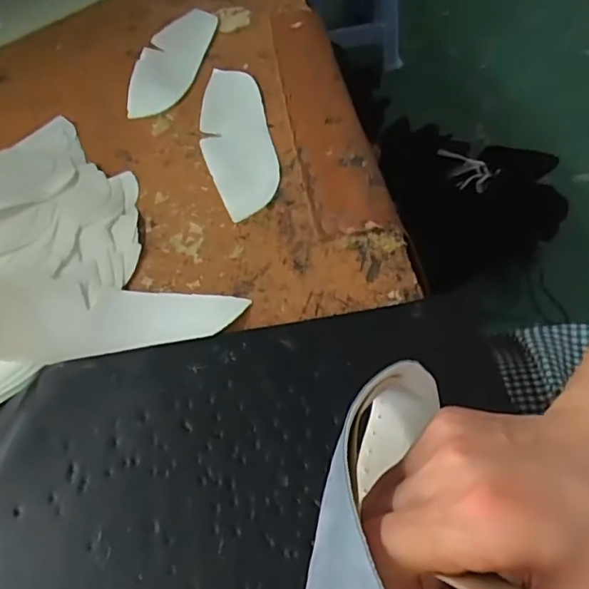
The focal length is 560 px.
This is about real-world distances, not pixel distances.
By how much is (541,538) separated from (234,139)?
38.3 centimetres

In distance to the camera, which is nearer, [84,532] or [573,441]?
[573,441]

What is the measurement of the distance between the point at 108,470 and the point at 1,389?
0.299 feet

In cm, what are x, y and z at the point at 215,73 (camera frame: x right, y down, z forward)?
(-7.5, -21.1, 53.8)

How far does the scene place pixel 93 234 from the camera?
39.2 centimetres

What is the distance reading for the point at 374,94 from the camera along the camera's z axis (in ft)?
5.294

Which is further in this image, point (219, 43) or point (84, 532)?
point (219, 43)

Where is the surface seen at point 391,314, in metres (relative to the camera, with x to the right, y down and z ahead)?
(0.058, 0.012, 0.333)

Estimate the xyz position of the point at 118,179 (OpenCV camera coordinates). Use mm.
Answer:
(-141, -92, 449)

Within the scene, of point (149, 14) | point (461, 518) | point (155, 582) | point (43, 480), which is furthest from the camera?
point (149, 14)

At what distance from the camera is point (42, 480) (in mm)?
279

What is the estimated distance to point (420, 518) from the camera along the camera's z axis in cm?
19.2

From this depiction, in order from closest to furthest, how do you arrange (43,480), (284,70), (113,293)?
(43,480), (113,293), (284,70)

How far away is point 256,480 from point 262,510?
0.015 metres

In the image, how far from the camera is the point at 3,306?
0.326 metres

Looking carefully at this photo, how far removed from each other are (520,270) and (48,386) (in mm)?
1087

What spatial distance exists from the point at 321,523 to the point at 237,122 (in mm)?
362

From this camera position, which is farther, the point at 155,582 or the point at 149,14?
the point at 149,14

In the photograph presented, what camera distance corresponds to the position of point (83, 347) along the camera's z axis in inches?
13.22

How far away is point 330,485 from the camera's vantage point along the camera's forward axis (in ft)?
0.758

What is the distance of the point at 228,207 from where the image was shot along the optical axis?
0.425 metres

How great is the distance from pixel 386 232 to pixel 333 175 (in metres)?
0.070

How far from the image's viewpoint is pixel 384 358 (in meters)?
0.316
